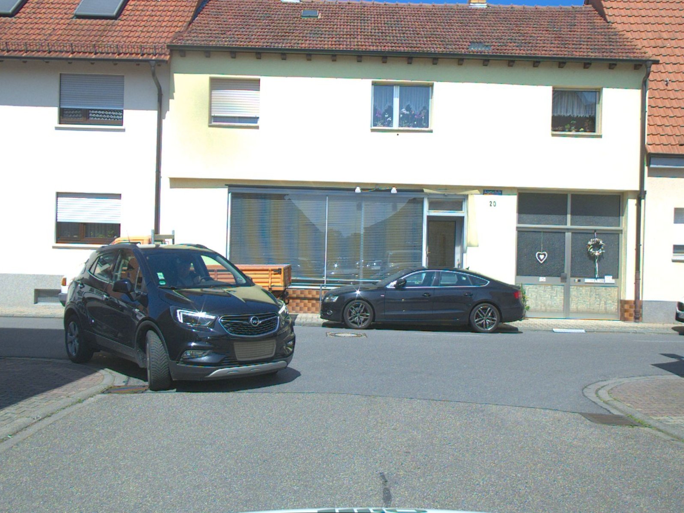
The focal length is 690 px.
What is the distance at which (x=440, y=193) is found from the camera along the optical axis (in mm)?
18221

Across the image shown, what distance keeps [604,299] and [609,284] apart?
406mm

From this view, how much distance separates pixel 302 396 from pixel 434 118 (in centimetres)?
1203

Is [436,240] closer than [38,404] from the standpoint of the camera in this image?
No

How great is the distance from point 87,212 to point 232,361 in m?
12.2

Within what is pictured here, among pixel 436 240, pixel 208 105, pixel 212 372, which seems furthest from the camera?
pixel 436 240

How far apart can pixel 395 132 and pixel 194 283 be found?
9.74 metres

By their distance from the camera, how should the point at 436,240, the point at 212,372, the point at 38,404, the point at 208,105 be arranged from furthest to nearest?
the point at 436,240, the point at 208,105, the point at 212,372, the point at 38,404

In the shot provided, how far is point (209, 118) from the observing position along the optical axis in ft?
59.1

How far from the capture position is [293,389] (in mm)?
7902

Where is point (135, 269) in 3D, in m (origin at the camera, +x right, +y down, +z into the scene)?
(-2.81, 0.16, 9.34)

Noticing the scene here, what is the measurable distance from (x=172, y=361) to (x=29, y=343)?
5.10m

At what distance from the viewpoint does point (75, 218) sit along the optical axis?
18.2 m

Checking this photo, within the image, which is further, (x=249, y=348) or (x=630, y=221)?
(x=630, y=221)

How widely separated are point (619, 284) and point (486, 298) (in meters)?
5.31

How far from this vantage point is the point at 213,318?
763 cm

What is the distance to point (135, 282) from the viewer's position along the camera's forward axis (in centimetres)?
945

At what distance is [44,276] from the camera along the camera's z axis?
18098 mm

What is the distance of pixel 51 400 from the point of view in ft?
23.5

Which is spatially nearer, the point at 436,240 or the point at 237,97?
the point at 237,97

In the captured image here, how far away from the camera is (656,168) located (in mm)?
18105

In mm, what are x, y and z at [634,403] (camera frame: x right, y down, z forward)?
(3393, 1621, 8044)

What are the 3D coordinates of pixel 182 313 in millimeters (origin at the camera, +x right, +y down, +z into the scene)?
(-1775, 606, 7666)
